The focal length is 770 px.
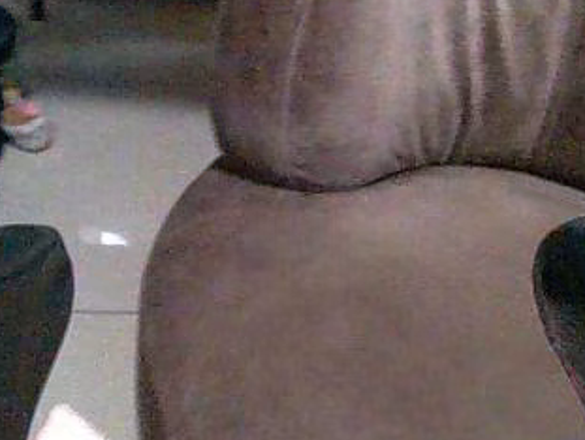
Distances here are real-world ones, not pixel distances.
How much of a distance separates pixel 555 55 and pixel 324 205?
0.258 meters

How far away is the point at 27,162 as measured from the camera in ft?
3.944

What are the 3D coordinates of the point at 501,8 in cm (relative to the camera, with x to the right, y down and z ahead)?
(18.5, -18.7, 67.5)

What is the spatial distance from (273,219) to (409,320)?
0.496ft

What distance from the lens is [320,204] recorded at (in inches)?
26.63

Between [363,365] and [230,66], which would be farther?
[230,66]

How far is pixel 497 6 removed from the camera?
67.2 centimetres

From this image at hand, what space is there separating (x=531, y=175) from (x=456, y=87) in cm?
14.2

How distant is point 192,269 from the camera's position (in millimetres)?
606

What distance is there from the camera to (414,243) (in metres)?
0.642

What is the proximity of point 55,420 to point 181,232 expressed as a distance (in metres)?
0.190

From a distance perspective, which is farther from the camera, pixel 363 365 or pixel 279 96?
pixel 279 96

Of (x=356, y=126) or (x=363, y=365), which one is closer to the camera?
(x=363, y=365)

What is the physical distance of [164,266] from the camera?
2.039 ft

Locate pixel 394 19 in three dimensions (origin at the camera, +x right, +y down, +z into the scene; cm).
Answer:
(8.3, -16.4, 62.2)

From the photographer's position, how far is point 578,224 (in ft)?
0.325

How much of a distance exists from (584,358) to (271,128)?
1.812 feet

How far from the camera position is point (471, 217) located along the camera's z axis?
2.266 ft

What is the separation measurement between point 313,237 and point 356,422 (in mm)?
177

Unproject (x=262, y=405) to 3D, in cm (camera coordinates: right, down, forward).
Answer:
(-2.0, 12.4, 51.5)

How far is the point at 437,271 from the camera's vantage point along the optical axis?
61.6cm
